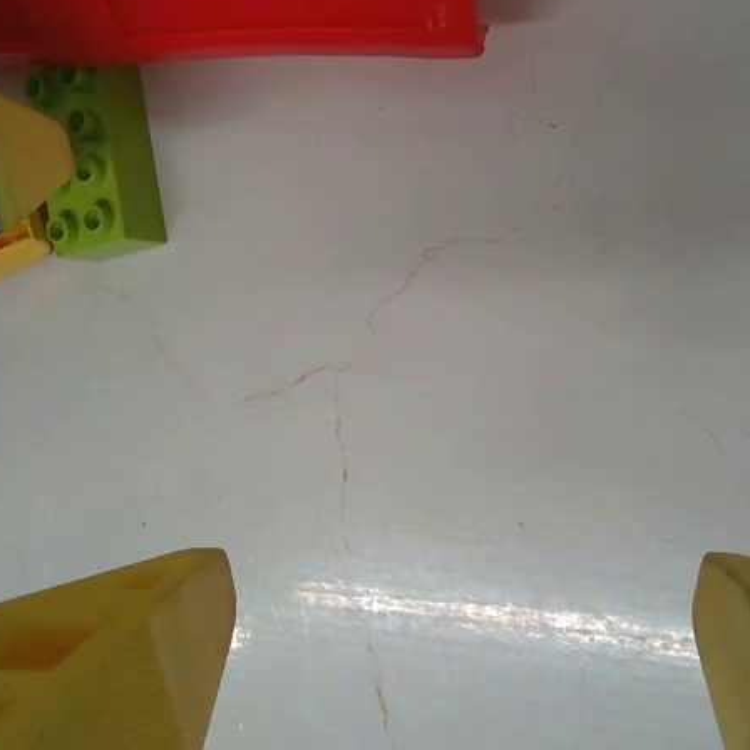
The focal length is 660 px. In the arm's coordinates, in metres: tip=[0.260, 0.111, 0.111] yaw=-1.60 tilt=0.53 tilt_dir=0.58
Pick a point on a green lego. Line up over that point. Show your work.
Green lego: at (107, 215)
Going straight down, the gripper lands at: (574, 452)
Offset right in the image ≈ -0.147 m
Offset up in the image ≈ 0.072 m
Image right, in the arm's axes = (cos(yaw), sin(yaw)) = (cos(-1.60), sin(-1.60)) = (-0.029, -1.000)
Image up, in the arm's axes = (-sin(yaw), cos(yaw)) = (1.000, -0.029)
Move = offset right · image right + offset up · image up = -0.147 · (-0.029, -1.000) + 0.072 · (1.000, -0.029) = (0.076, 0.145) m
Target = tip + move = (0.260, 0.111) + (0.076, 0.145) = (0.336, 0.256) m
Distance to move = √(0.076² + 0.145²) = 0.164 m
Lined up before the move (within 0.02 m)? 0.164 ≥ 0.02, so no
